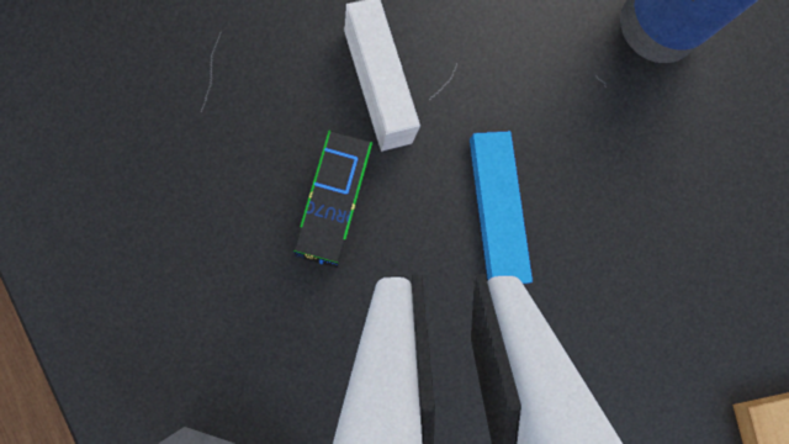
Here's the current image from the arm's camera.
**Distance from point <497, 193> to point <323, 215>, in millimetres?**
85

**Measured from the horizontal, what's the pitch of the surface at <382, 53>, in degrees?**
0

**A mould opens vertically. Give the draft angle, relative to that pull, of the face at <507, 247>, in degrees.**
90

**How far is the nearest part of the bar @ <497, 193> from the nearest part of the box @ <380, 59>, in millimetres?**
29

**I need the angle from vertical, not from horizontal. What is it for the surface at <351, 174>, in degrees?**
90

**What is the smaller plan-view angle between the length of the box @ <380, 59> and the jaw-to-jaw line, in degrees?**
74

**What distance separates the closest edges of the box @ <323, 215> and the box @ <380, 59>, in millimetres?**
6

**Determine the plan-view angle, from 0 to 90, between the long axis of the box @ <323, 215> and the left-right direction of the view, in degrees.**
76

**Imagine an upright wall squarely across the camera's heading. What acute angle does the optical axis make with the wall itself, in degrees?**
13

